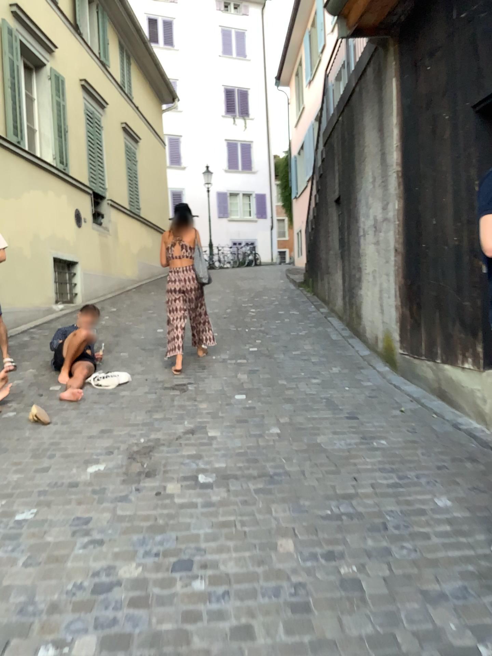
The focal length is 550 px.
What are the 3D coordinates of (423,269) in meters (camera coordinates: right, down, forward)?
(1.43, -0.42, 4.43)

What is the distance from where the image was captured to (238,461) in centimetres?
327

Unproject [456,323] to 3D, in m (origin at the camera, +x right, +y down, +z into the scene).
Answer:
(1.53, 0.02, 4.00)

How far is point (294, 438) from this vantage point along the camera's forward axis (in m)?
3.64

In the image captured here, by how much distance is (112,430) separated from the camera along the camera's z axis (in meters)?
3.78

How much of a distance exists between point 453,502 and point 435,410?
1488mm

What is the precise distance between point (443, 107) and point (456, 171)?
52 cm

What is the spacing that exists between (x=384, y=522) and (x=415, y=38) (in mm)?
3815

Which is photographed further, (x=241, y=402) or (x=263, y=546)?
(x=241, y=402)

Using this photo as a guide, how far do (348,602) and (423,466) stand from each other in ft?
4.49

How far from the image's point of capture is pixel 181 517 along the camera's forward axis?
2625mm

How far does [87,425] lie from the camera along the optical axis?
387 centimetres

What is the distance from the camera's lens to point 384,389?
15.4 feet

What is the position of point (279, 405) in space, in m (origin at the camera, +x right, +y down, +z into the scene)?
(0.27, 0.66, 4.34)

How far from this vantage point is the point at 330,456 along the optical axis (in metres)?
3.34

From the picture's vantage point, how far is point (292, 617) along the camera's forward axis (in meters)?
1.93

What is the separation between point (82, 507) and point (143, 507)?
0.30m

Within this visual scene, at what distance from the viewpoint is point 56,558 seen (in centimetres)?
227

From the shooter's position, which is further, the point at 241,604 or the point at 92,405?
the point at 92,405

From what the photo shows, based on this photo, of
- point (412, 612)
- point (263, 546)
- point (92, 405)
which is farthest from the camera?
point (92, 405)

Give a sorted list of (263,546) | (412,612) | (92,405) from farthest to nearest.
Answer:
1. (92,405)
2. (263,546)
3. (412,612)

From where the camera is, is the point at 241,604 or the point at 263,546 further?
the point at 263,546

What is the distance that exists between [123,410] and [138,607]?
2.33 m
